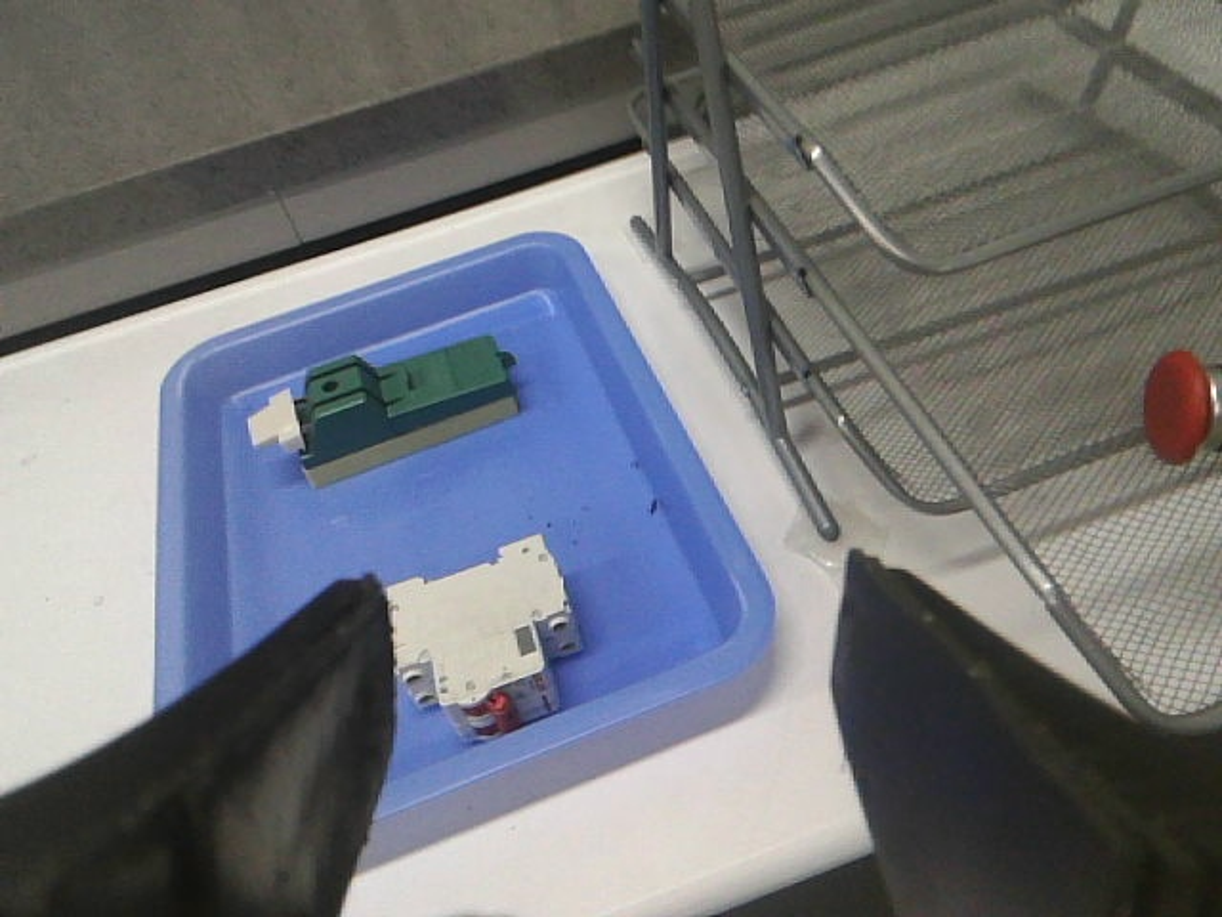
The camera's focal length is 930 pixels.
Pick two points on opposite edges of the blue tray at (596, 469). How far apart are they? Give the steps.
True span ~ 26.2 cm
Opposite edges: (157, 635), (695, 455)
Span in pixels = sqrt((695 - 157)**2 + (635 - 455)**2) = 567 px
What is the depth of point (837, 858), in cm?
34.6
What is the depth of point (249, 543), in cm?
49.8
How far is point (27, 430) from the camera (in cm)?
59.7
